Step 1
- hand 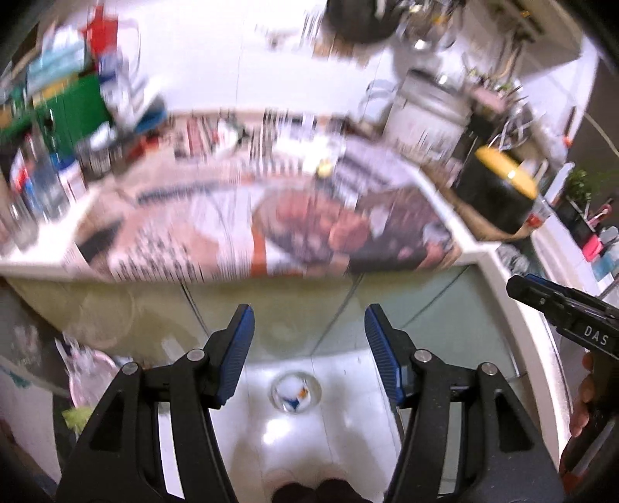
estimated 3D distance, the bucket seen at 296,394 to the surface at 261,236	691 mm
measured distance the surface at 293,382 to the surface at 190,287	612 mm
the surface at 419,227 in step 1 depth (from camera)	430 mm
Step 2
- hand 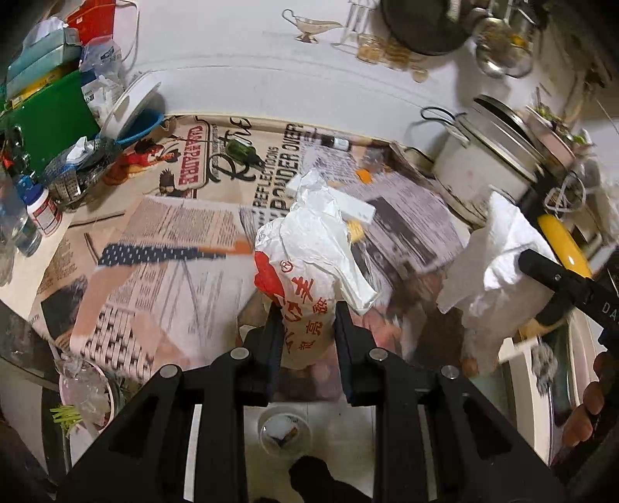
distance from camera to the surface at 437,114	485 mm
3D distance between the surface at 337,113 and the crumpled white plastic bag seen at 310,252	512 mm
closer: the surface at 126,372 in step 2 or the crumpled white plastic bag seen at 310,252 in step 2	the crumpled white plastic bag seen at 310,252 in step 2
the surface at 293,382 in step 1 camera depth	774 mm
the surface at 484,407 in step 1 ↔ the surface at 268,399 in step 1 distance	959 mm
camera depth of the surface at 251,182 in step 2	394 mm
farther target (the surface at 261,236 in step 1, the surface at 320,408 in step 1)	the surface at 320,408 in step 1
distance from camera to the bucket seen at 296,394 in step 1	759 mm
